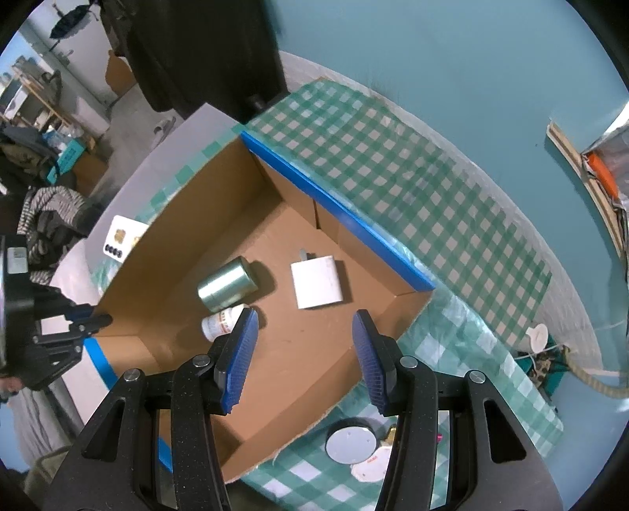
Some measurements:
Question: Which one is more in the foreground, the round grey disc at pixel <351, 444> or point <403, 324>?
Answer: Point <403, 324>.

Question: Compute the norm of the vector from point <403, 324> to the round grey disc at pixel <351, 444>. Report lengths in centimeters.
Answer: Approx. 16.9cm.

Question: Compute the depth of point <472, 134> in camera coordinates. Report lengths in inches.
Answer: Approx. 20.0in.

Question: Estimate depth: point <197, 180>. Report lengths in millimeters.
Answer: Approx. 213mm.

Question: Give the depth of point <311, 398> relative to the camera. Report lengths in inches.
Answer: Approx. 8.3in.

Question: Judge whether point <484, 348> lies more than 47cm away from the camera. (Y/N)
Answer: N.

